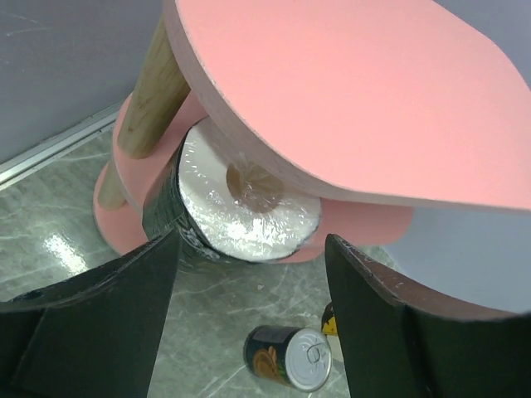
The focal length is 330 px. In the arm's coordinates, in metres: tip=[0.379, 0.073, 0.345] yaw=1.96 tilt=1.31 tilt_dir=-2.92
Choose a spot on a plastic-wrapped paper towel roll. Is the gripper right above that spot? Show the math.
Plastic-wrapped paper towel roll: pixel (250, 208)
Spot straight below the gripper: (221, 251)
Offset right in the image ≈ 0.017 m
Offset up in the image ≈ 0.028 m
Image right, in the arm's axes = (cos(yaw), sin(yaw)) = (cos(1.96), sin(1.96)) = (-0.379, 0.925)
Image up, in the arm's axes = (-sin(yaw), cos(yaw)) = (-0.925, -0.379)
Move = offset right × image right + offset up × image up = 0.017 × (-0.379, 0.925) + 0.028 × (-0.925, -0.379) = (-0.032, 0.005) m
Goal = tip + move = (0.379, 0.073) + (-0.032, 0.005) = (0.347, 0.078) m
Length of the move = √((-0.032)² + 0.005²) = 0.032 m
Lined up (within 0.02 m)? 0.032 ≥ 0.02, so no
